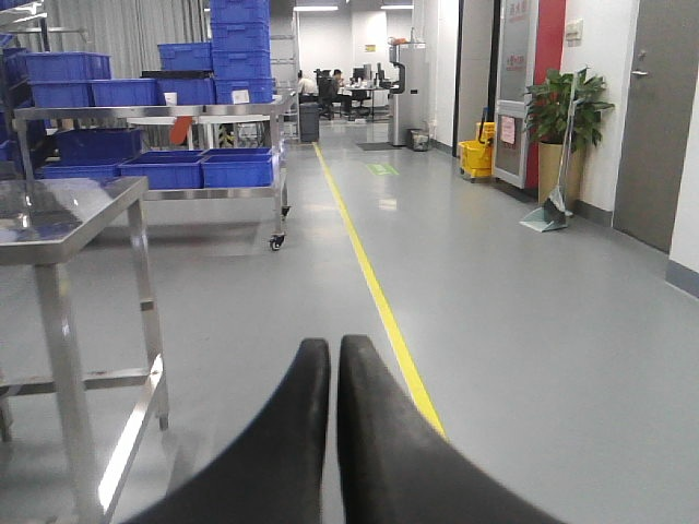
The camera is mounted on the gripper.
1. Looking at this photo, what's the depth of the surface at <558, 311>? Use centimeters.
237.9
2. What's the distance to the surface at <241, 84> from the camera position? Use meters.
3.183
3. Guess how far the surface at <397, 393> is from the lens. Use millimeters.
90
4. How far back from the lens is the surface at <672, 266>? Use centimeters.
263.0
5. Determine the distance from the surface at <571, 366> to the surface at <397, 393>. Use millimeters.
2074
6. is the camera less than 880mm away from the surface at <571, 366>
No.
